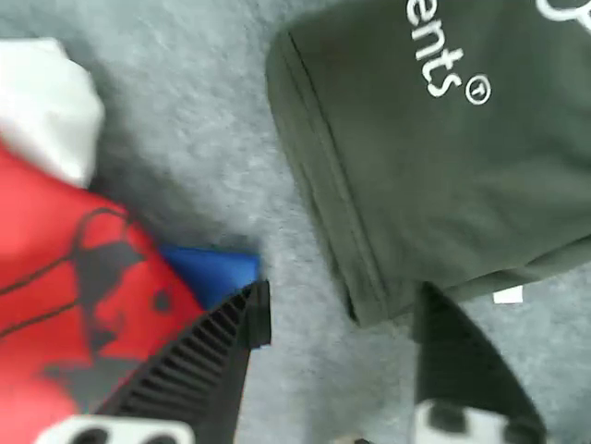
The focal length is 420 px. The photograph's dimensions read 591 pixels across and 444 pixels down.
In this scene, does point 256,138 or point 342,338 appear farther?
point 342,338

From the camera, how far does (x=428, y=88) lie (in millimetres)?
183

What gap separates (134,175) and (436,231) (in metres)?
0.153

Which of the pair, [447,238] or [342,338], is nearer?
[447,238]

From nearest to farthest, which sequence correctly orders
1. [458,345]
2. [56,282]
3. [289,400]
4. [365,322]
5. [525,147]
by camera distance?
[458,345], [56,282], [525,147], [365,322], [289,400]

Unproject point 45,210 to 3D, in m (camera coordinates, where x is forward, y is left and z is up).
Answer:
(0.159, 0.094, 0.005)

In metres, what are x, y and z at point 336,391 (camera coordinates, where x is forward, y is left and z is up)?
(0.249, -0.026, -0.101)

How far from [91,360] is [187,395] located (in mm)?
76

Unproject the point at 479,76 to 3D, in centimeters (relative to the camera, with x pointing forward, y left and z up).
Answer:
(18.2, -8.1, 6.3)

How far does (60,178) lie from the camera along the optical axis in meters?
0.162

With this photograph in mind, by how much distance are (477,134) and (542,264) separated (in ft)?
0.252

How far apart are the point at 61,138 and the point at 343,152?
119 mm

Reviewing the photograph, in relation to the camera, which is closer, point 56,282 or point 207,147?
point 56,282

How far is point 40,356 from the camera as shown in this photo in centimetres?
14.0

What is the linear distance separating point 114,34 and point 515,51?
182 millimetres

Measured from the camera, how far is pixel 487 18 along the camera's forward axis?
6.99 inches

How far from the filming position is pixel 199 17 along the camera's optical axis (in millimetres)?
192

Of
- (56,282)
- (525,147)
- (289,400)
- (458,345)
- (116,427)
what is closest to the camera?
(116,427)

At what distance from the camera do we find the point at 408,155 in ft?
0.637

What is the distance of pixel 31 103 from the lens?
159 millimetres

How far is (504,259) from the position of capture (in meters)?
0.208

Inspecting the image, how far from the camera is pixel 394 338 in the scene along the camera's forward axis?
23.8 cm
